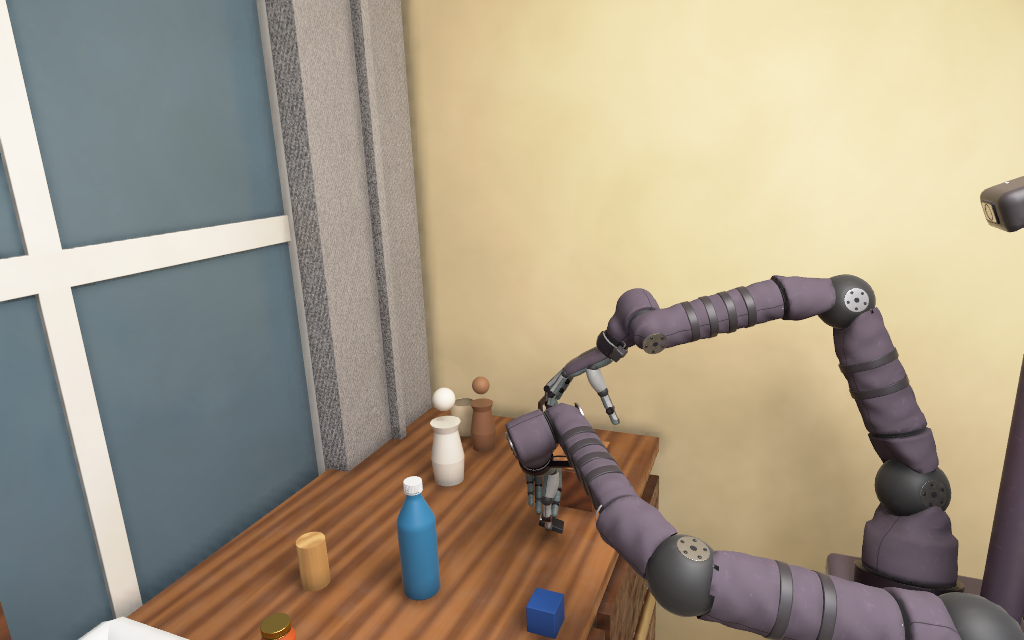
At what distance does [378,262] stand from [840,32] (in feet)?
3.851

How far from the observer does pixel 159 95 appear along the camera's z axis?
1.134m

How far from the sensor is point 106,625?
0.907 metres

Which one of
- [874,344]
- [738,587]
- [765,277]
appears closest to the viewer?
[738,587]

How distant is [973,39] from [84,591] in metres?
1.942

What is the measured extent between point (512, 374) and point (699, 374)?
0.530 metres

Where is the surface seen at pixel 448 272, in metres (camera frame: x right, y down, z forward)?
(-0.186, -0.139, 1.837)

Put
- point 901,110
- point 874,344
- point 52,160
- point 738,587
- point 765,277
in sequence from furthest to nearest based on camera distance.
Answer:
point 765,277
point 901,110
point 874,344
point 52,160
point 738,587

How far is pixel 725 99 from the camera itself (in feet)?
4.740

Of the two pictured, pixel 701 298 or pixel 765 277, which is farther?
pixel 765 277

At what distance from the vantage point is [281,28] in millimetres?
1322

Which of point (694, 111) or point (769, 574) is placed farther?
point (694, 111)

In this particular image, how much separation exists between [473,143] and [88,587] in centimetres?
128.8

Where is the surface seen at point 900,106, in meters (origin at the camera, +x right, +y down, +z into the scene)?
(0.818, -0.450, 1.323)

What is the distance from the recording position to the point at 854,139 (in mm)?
1369

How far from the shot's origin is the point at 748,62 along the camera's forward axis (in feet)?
4.619

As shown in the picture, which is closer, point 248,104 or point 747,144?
point 248,104

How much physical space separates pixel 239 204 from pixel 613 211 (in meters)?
0.882

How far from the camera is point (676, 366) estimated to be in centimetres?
165.1

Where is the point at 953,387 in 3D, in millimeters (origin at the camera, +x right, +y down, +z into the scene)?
(998, 153, 1420)

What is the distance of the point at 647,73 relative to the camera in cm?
149.3

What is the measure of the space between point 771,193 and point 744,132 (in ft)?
0.505

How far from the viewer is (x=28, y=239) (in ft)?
3.088
